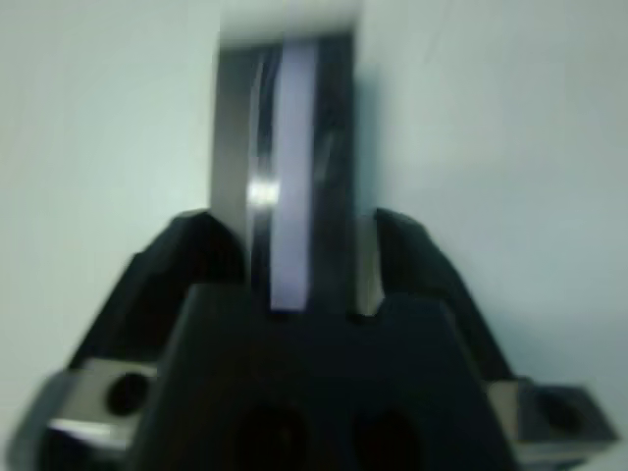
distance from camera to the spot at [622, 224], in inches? ~4.0 inches.
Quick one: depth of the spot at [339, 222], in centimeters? ~9.4 centimeters.
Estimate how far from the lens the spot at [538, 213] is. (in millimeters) ~107 millimeters.
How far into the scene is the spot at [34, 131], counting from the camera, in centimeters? ~16.5 centimeters.
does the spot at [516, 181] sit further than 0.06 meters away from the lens Yes.
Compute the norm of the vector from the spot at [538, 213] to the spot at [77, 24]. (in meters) ~0.257 meters.
